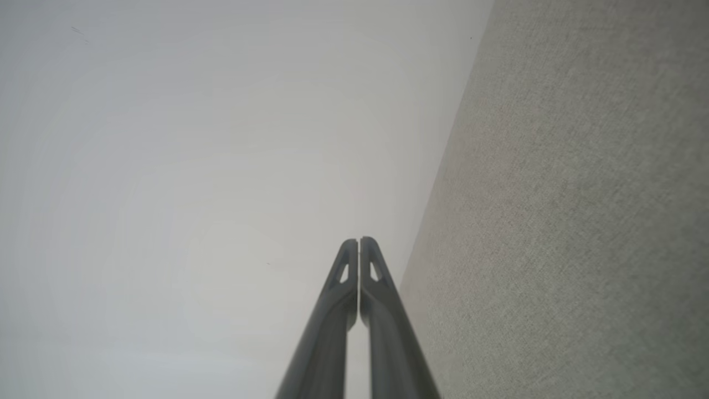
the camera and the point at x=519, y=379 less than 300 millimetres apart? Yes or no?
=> yes
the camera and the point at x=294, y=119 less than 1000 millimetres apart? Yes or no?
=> yes
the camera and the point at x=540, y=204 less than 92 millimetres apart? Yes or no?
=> no
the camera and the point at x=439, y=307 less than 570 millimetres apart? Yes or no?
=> yes
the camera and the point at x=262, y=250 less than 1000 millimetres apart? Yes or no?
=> yes
